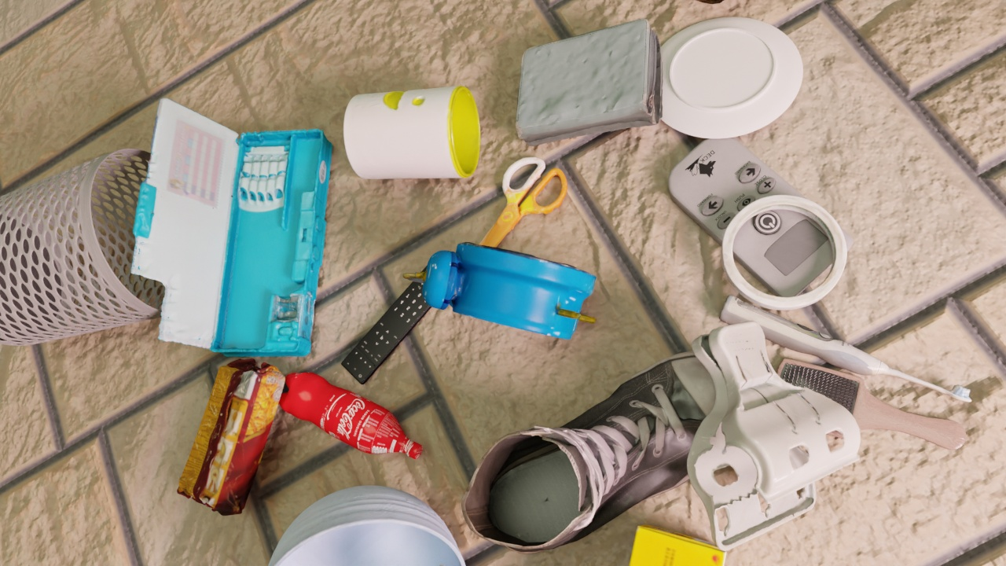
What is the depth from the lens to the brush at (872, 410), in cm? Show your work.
Edge pixels: (780, 364), (958, 448)
Actual size across the line of sight ≈ 14.9 cm
Apparent size = √((958 - 780)² + (448 - 364)²) = 197 px
Focal length ≈ 720 px
Depth = focal length · actual size / apparent size = 720 · 14.9 / 197 = 54.5 cm
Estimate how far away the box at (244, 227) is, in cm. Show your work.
Edge pixels: (227, 127), (229, 355)
Actual size across the line of sight ≈ 21.8 cm
Apparent size = √((229 - 227)² + (355 - 127)²) = 228 px
Depth = focal length · actual size / apparent size = 720 · 21.8 / 228 = 68.8 cm
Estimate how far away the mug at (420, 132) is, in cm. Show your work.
Edge pixels: (343, 132), (480, 132)
Actual size across the line of sight ≈ 12.8 cm
Apparent size = 480 - 343 = 137 px
Depth = focal length · actual size / apparent size = 720 · 12.8 / 137 = 67.3 cm
